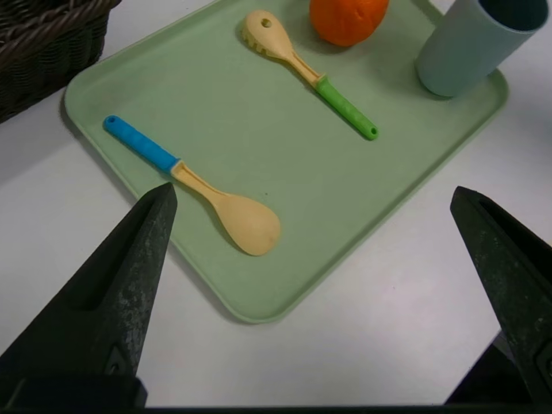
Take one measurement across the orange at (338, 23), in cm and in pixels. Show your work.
Physical span ~ 6.5 cm
Endpoints: (311, 23), (379, 23)
Apparent span = 379 - 311 = 68 px
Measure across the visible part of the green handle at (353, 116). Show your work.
Physical span ~ 7.8 cm
Endpoints: (318, 80), (375, 138)
Apparent span = sqrt((375 - 318)**2 + (138 - 80)**2) = 81 px
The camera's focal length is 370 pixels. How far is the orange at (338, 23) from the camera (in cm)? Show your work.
Depth = focal length * physical span / apparent span = 370 * 6.5 / 68 = 35.4 cm
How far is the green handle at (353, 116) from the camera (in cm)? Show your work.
Depth = focal length * physical span / apparent span = 370 * 7.8 / 81 = 35.6 cm
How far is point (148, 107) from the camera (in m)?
0.331
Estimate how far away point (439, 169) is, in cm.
35.4
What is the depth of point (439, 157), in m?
0.368
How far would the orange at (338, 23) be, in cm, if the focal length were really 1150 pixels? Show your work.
Depth = focal length * physical span / apparent span = 1150 * 6.5 / 68 = 109.9 cm
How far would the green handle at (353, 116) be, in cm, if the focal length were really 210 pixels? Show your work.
Depth = focal length * physical span / apparent span = 210 * 7.8 / 81 = 20.2 cm
